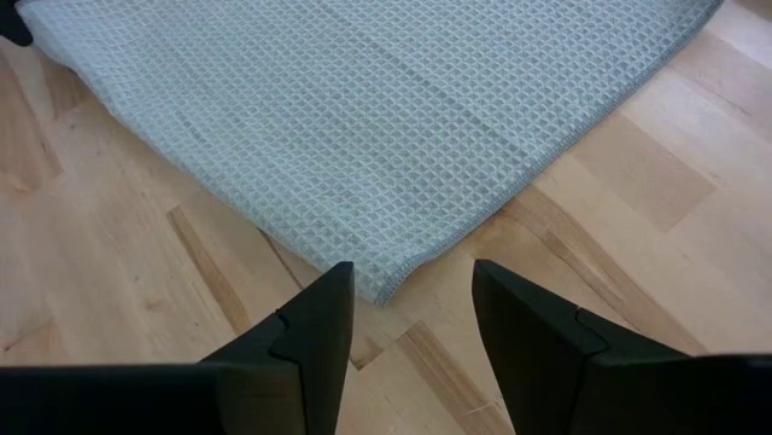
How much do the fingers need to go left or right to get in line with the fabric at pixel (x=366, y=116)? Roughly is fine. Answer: It's 2 centimeters left.
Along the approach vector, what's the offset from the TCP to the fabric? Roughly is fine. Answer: 17 centimeters more.
